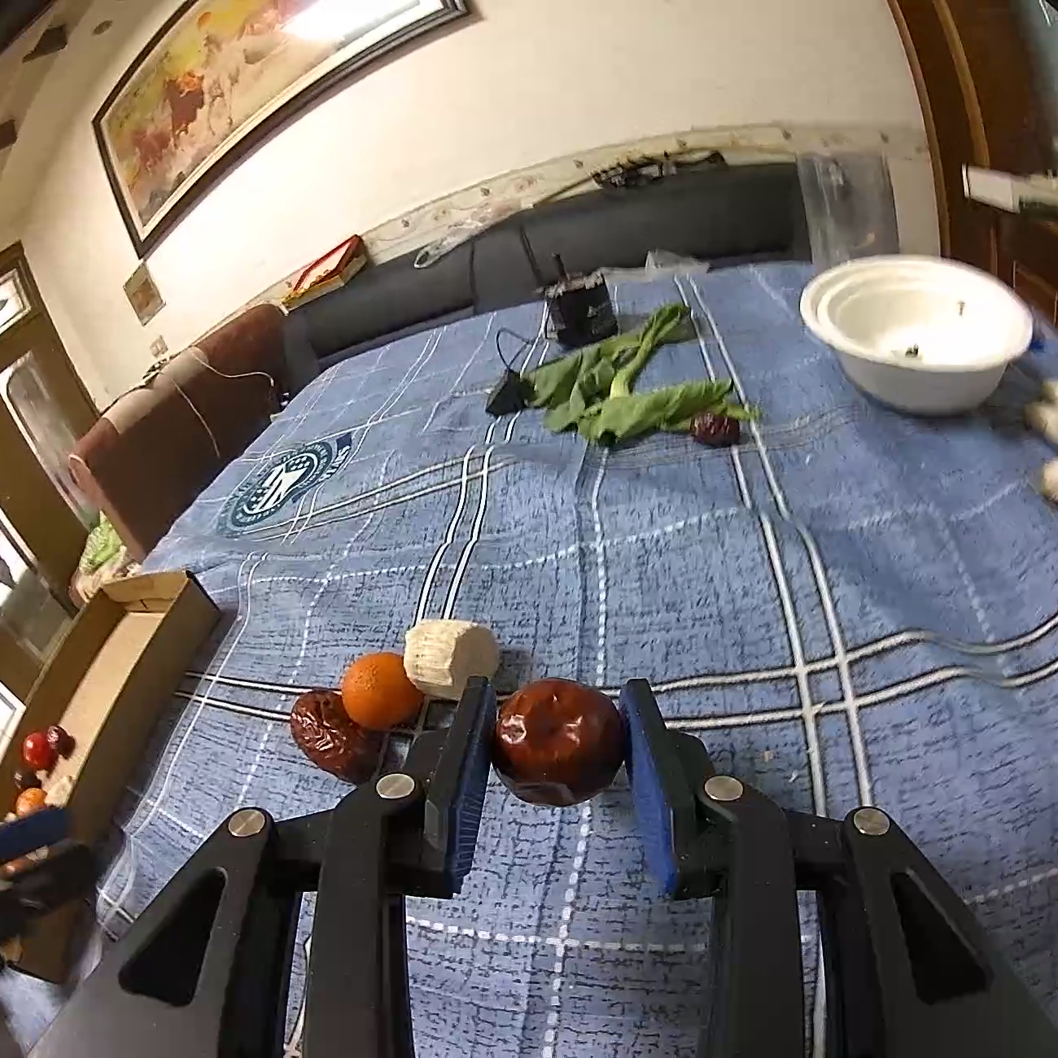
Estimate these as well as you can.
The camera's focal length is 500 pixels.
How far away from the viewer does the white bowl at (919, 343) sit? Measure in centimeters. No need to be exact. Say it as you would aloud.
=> twenty-four centimetres
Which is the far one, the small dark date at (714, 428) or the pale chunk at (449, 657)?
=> the small dark date
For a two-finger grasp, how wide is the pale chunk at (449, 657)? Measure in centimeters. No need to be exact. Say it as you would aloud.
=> four centimetres
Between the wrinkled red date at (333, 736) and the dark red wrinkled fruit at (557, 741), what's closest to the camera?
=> the dark red wrinkled fruit
